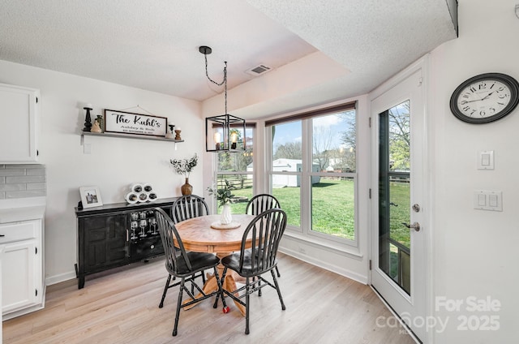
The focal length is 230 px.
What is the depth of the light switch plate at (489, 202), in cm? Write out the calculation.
Edge pixels: (473, 201), (502, 201)
True size ≈ 17.3 cm
Size in pixels = 502 - 473 = 29 px
Depth = focal length × true size / size in pixels = 230 × 17.3 / 29 = 137.2 cm
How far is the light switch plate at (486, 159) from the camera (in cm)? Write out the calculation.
Edge pixels: (485, 151), (485, 170)
True size ≈ 11.5 cm
Size in pixels = 170 - 151 = 19 px
Depth = focal length × true size / size in pixels = 230 × 11.5 / 19 = 139.2 cm
